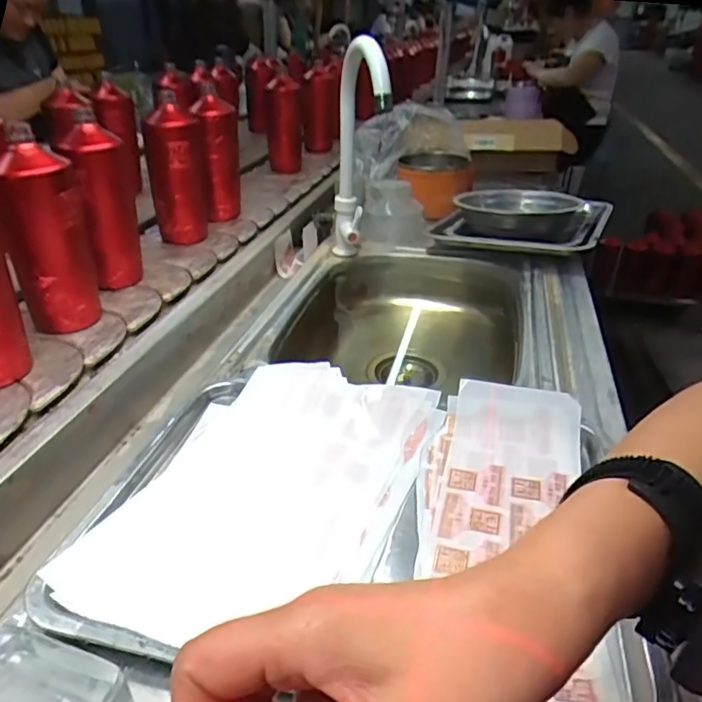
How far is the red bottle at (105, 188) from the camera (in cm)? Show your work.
Endpoints: (77, 109), (132, 286)
Real span: about 23.4 cm
Span in the image = sqrt((132 - 77)^2 + (286 - 109)^2) = 185 px
Focal length: about 580 px
Distance = focal length * real span / span in the image = 580 * 23.4 / 185 = 73.4 cm
